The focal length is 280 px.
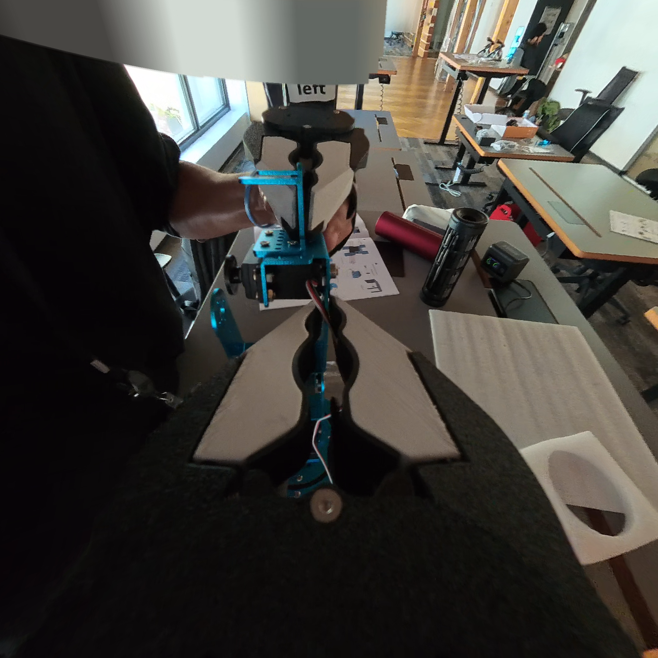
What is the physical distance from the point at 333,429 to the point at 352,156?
0.274 meters

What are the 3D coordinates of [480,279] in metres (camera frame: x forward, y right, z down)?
(0.616, 0.339, -0.110)

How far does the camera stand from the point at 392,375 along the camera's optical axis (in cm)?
8.6

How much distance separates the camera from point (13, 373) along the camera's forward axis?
17.8 centimetres

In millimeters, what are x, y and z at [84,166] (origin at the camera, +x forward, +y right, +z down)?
(227, -201, -133)

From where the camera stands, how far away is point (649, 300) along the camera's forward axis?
222.1cm

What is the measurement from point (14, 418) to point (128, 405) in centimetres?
9.8

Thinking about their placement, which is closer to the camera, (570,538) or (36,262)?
(36,262)

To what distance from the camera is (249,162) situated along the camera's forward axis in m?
3.708

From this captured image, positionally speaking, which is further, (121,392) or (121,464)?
(121,464)

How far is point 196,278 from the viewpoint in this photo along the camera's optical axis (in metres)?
1.138

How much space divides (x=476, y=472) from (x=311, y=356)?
0.064 meters

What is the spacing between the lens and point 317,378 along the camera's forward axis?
0.165 m

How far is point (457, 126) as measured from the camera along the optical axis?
2.935 meters

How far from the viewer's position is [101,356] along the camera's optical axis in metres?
0.251

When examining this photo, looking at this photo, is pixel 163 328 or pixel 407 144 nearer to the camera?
pixel 163 328

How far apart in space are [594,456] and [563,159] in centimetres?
296.5

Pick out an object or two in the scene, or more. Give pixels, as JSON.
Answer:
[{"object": "red-white-black wire", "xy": [314, 442]}]
